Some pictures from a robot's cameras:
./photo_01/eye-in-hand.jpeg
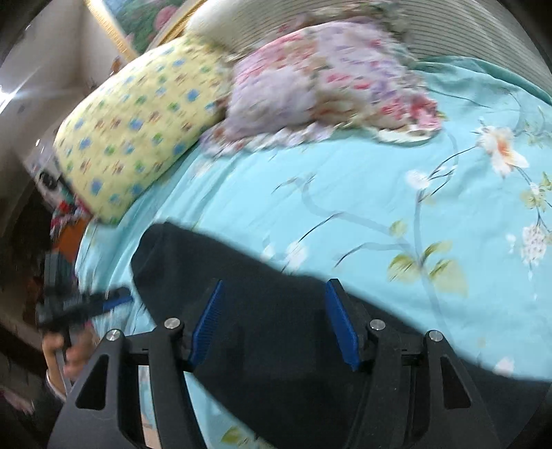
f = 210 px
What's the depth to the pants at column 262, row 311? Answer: I'd estimate 0.180 m.
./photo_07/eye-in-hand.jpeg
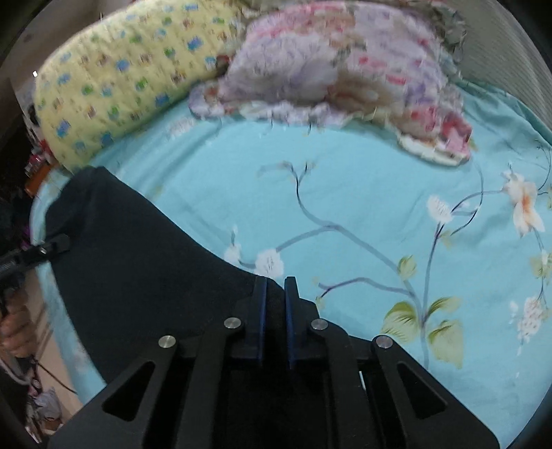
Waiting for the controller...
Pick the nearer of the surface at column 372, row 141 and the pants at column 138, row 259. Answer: The pants at column 138, row 259.
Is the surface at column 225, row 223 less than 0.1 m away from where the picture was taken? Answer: No
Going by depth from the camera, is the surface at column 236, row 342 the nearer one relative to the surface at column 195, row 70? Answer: Yes
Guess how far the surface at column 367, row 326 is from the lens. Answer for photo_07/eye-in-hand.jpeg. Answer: 0.126 m from the camera.
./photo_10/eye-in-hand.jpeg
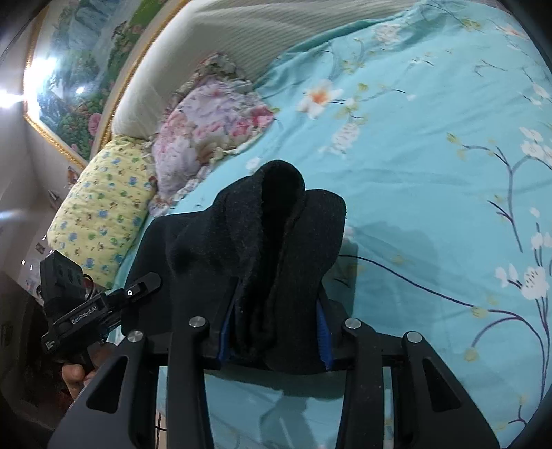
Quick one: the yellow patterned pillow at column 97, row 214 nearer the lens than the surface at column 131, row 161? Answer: Yes
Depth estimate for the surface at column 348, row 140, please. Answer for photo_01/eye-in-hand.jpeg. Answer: It's roughly 0.283 m from the lens.
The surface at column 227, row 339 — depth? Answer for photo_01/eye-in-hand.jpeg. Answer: Depth: 0.179 m.
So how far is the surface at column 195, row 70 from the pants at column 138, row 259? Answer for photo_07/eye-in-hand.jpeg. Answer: Around 0.382 m.
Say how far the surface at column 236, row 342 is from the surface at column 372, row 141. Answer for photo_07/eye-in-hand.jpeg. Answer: Looks like 0.239 m.
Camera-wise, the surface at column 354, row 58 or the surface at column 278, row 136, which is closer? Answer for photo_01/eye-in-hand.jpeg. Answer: the surface at column 354, row 58
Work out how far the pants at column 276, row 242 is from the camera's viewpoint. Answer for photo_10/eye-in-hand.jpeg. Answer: Somewhere near 0.108 m.
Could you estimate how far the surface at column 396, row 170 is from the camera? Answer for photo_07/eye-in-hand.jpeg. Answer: Depth: 0.188 m.
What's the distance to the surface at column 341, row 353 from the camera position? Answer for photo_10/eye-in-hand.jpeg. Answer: Around 0.064 m.
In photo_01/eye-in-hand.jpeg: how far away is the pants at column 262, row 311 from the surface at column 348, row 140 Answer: approx 0.258 m
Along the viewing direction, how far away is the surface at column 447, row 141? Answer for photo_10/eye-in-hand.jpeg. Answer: It's 0.134 m away.
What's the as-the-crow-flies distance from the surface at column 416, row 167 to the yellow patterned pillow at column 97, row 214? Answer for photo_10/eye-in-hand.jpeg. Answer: Best guess: 0.789 m.
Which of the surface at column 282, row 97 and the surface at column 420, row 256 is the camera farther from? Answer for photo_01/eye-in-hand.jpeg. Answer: The surface at column 282, row 97 is more distant.
